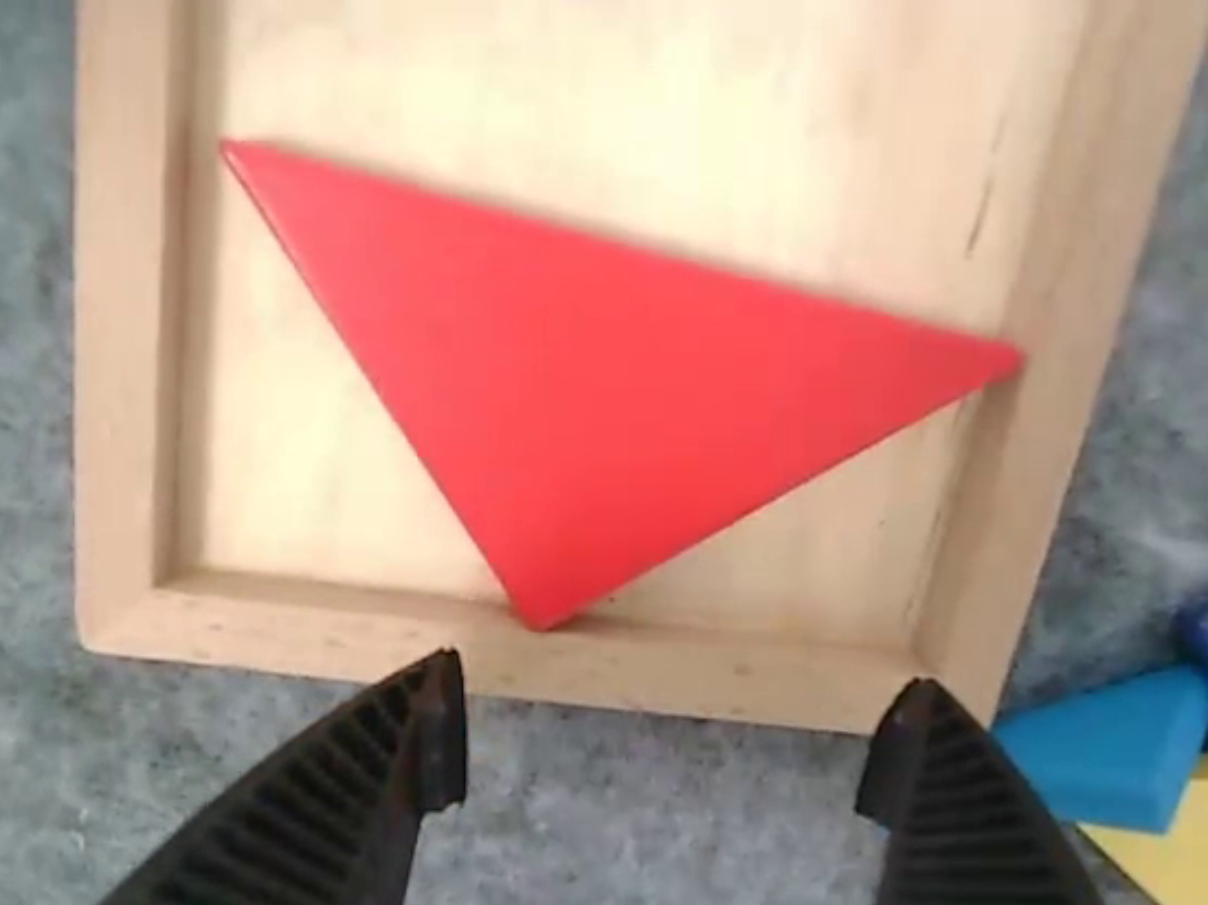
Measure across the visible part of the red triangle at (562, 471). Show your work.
Real span ≈ 4.8 cm
Edge pixels: (523, 620), (624, 244)
Apparent span = √((624 - 523)² + (620 - 244)²) = 389 px
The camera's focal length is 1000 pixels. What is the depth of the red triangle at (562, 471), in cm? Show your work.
Distance = focal length × real span / apparent span = 1000 × 4.8 / 389 = 12.3 cm
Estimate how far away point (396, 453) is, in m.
0.129
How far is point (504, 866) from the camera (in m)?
0.148
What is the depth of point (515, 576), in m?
0.127
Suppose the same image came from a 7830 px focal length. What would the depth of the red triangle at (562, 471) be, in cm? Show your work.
Distance = focal length × real span / apparent span = 7830 × 4.8 / 389 = 96.6 cm
